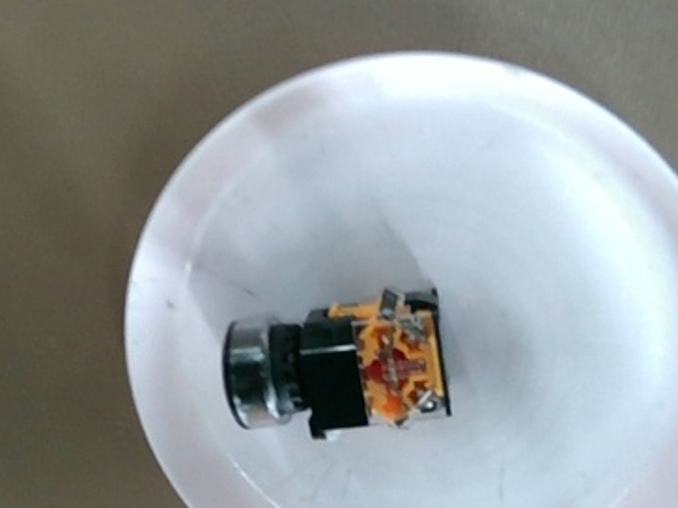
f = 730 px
camera-to-switch near x=339, y=365 distance: 210 millimeters
the plate near x=579, y=213 z distance from camera: 213 millimeters
real distance the surface at x=68, y=129 to the switch near x=339, y=365: 120 millimeters
estimated depth of the surface at x=68, y=129: 241 millimeters
d(the surface at x=598, y=492, the plate near x=579, y=213): 91 millimeters
